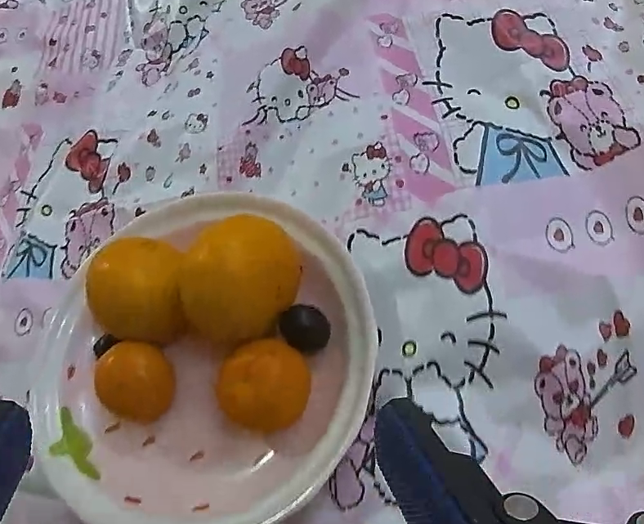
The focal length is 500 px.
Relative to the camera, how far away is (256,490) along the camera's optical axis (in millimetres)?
216

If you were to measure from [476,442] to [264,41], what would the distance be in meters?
0.291

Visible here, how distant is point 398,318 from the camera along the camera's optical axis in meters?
0.235

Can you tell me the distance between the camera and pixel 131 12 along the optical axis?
0.420m

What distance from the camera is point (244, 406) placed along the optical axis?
0.220 m

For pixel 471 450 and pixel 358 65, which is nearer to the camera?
pixel 471 450

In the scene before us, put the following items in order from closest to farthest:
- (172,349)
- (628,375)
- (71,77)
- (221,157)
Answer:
1. (628,375)
2. (172,349)
3. (221,157)
4. (71,77)

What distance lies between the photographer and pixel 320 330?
0.787 feet

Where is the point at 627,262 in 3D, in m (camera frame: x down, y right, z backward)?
(-0.001, 0.148, -0.209)

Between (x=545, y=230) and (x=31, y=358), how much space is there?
305mm

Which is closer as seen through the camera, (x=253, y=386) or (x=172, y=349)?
(x=253, y=386)

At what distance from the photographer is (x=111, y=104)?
37.4cm

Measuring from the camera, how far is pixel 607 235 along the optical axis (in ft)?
0.713

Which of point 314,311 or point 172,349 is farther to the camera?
point 172,349

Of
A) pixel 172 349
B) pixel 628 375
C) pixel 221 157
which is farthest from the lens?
pixel 221 157

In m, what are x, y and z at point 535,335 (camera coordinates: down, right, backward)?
(0.031, 0.098, -0.211)

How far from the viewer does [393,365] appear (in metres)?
0.226

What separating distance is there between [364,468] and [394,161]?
0.523 feet

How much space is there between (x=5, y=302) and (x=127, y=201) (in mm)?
113

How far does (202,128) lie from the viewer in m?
0.314

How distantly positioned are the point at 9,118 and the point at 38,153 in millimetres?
65

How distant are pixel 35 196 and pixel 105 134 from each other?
3.04 inches

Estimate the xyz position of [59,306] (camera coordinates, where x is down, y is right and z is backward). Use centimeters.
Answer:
(2.8, -15.9, -27.8)
